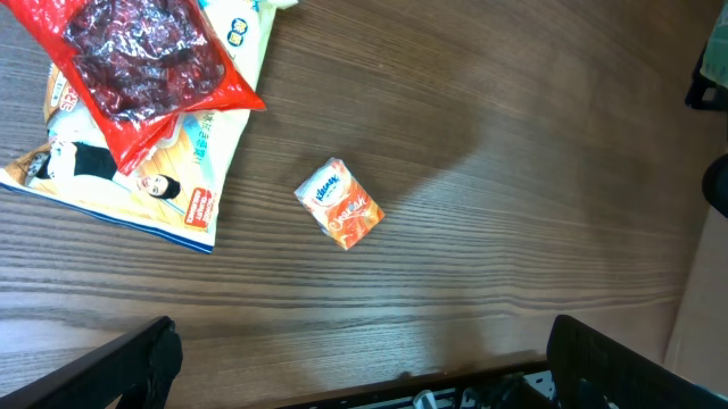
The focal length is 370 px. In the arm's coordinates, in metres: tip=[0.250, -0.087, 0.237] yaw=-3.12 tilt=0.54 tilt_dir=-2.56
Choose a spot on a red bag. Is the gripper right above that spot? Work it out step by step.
Red bag: pixel (134, 50)
Where the gripper would land: (227, 196)
Error right in the image ~ -0.057 m
Error up in the image ~ 0.102 m
Image right, in the arm's axes = (cos(yaw), sin(yaw)) = (cos(-3.12), sin(-3.12)) = (-1.000, -0.022)
Image up, in the arm's axes = (-sin(yaw), cos(yaw)) = (0.022, -1.000)
Move = error right * image right + error up * image up = -0.057 * (-1.000, -0.022) + 0.102 * (0.022, -1.000) = (0.059, -0.101) m
New position = tip + move = (0.250, -0.087) + (0.059, -0.101) = (0.309, -0.188) m
Length of the move = sqrt(0.059**2 + (-0.101)**2) = 0.117 m
Lined up (within 0.02 m)? 0.117 >= 0.02, so no
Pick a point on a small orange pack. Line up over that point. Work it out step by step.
Small orange pack: pixel (332, 194)
Where the gripper would land: (227, 196)
Error right in the image ~ 0.085 m
Error up in the image ~ 0.001 m
Image right, in the arm's axes = (cos(yaw), sin(yaw)) = (cos(-3.12), sin(-3.12)) = (-1.000, -0.022)
Image up, in the arm's axes = (-sin(yaw), cos(yaw)) = (0.022, -1.000)
Move = error right * image right + error up * image up = 0.085 * (-1.000, -0.022) + 0.001 * (0.022, -1.000) = (-0.085, -0.003) m
New position = tip + move = (0.250, -0.087) + (-0.085, -0.003) = (0.165, -0.090) m
Length of the move = sqrt((-0.085)**2 + (-0.003)**2) = 0.085 m
Lined up before moving (within 0.02 m)? 0.085 >= 0.02, so no
